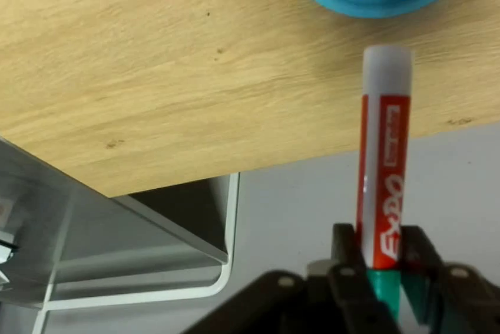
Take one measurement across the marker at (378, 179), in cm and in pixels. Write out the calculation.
Real size ~ 1.6 cm
Edge pixels: (358, 179), (403, 181)
Size in pixels = sqrt((403 - 358)**2 + (181 - 179)**2) = 45 px
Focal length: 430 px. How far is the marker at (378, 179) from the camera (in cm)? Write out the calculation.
Distance = focal length * real size / size in pixels = 430 * 1.6 / 45 = 15.3 cm
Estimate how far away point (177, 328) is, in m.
0.876
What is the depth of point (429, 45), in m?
0.352
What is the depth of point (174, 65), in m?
0.377
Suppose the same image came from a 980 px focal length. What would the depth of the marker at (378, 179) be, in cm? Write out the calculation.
Distance = focal length * real size / size in pixels = 980 * 1.6 / 45 = 34.8 cm
